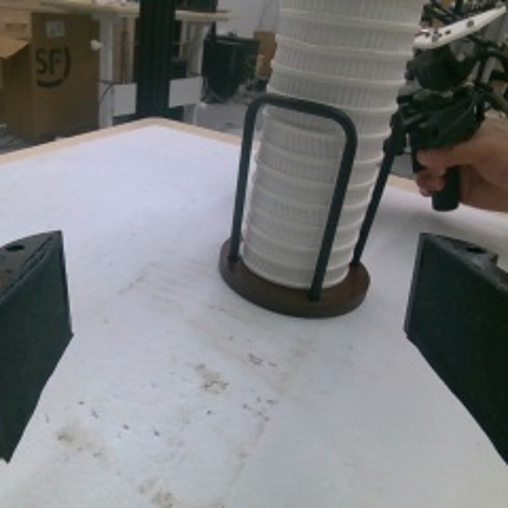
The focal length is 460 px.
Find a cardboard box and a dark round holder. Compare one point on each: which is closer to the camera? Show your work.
Cardboard box: at (49, 62), depth ~ 237.7 cm
Dark round holder: at (329, 301), depth ~ 29.4 cm
Compare the depths: 29.4 < 237.7
Answer: dark round holder
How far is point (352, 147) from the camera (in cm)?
24.5
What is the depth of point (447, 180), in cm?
42.0
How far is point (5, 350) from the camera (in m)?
0.072
